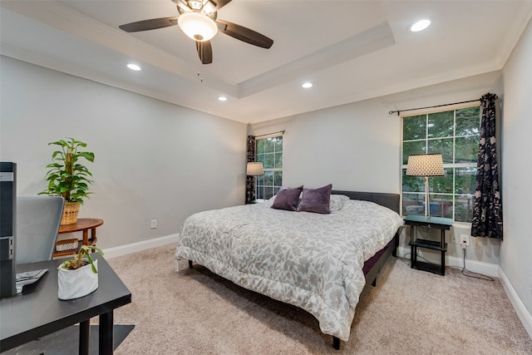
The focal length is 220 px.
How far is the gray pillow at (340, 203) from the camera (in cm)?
307.2
